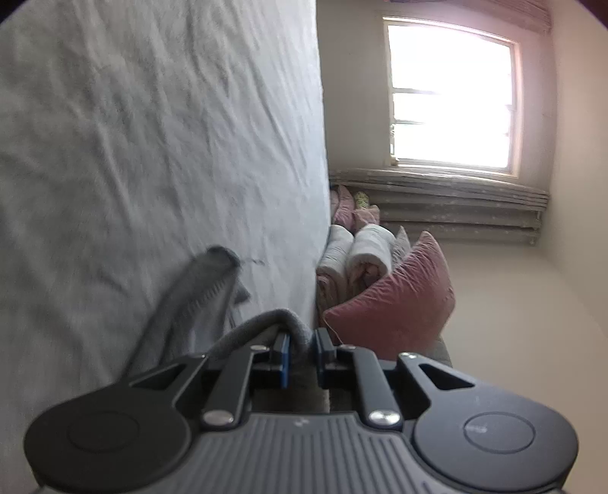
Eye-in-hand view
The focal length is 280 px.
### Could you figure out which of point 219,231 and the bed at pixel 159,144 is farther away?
Point 219,231

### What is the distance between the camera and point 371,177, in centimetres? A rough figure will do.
211 cm

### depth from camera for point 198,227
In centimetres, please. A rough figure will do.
20 cm

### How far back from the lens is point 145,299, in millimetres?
140 mm

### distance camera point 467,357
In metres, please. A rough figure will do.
1.31 m

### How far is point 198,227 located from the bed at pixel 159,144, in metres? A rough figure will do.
0.07 m

